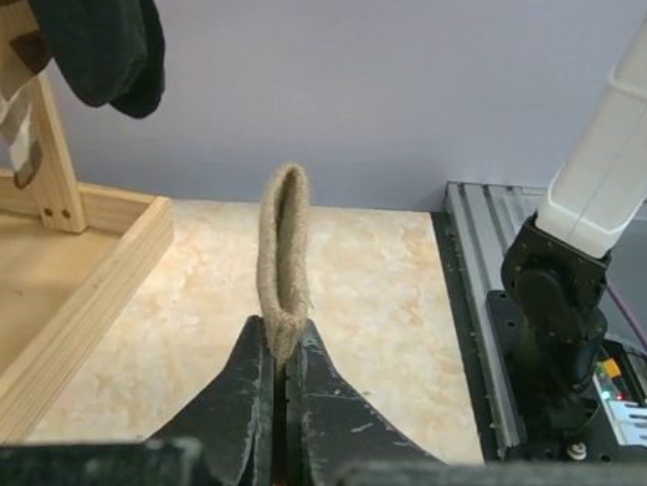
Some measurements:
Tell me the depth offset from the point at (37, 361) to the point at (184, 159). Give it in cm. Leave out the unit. 33.2
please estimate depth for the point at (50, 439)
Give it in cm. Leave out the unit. 46.1
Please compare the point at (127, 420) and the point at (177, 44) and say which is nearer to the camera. point at (127, 420)
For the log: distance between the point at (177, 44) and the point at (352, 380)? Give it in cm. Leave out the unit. 43.0
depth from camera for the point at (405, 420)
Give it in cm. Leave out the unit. 49.8
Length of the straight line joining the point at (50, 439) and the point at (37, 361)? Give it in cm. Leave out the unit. 5.9
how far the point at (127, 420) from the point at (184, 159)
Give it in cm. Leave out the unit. 39.6
